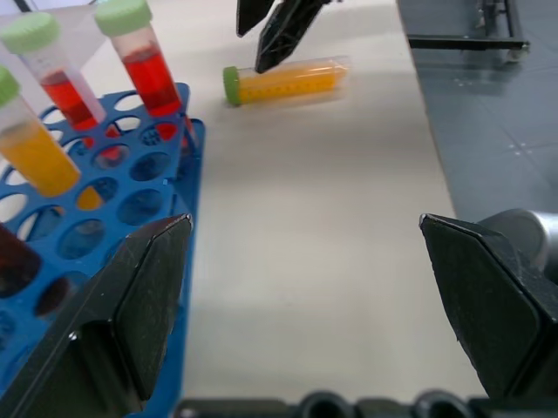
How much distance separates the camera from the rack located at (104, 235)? 19.0 centimeters
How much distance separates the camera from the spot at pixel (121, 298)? 6.1 centimeters
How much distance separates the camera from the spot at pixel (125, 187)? 21.1 centimeters
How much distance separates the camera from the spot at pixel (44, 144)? 19.8 centimeters
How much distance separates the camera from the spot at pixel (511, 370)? 6.6 centimeters
